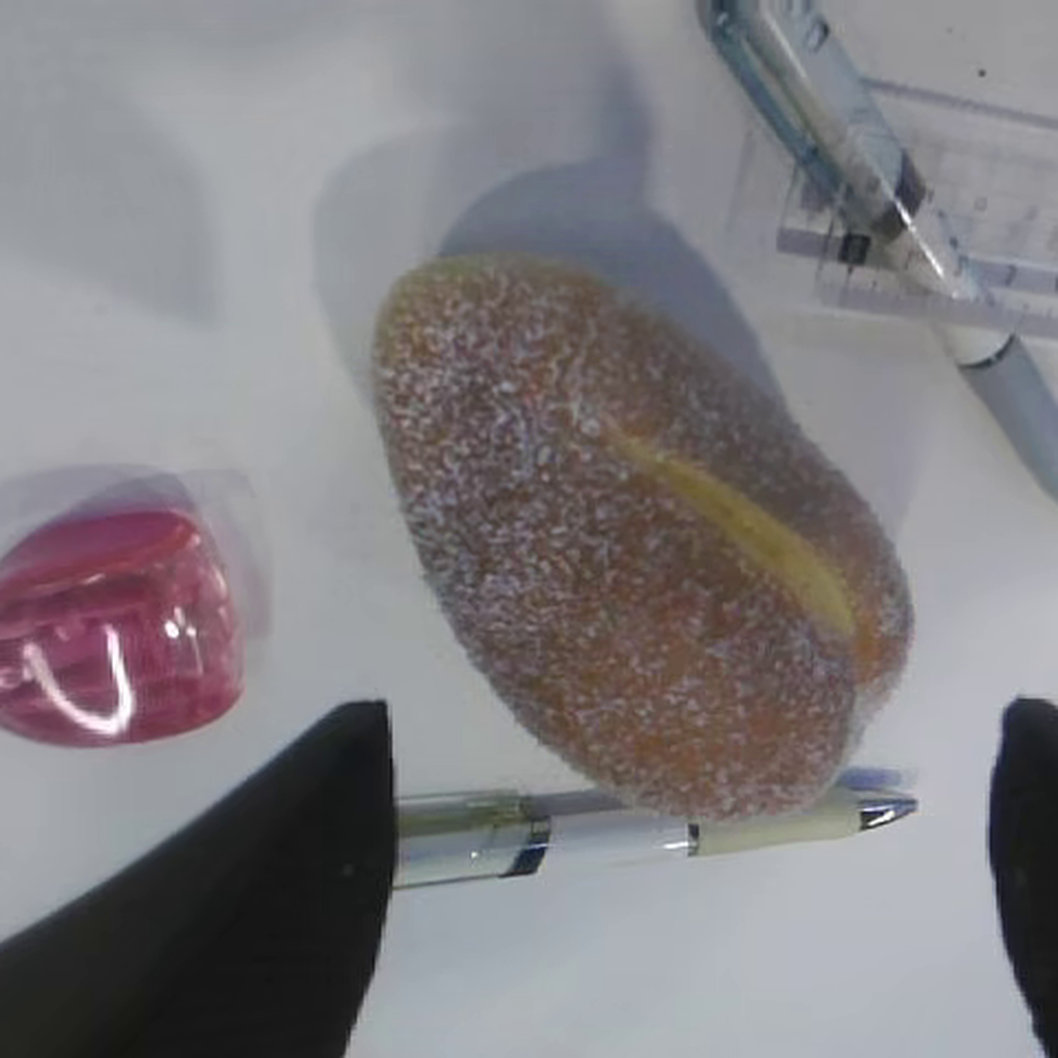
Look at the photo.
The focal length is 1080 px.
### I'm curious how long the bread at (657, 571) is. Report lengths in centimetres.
It's about 9.3 cm long.

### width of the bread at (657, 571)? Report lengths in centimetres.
Close to 5.5 cm.

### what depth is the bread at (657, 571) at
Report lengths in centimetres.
Its depth is about 14.2 cm.

